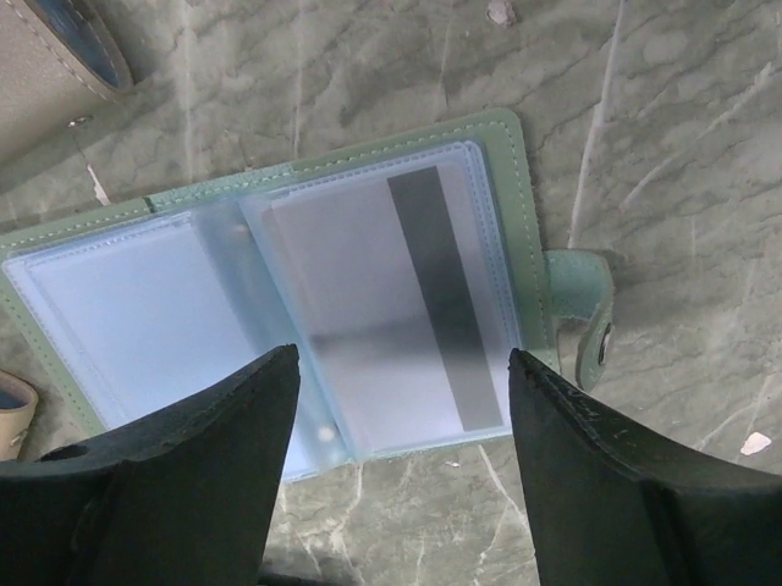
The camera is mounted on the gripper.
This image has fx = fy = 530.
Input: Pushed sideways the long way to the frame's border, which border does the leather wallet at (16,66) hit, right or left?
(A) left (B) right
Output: B
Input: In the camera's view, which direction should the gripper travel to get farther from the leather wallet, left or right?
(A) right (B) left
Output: A
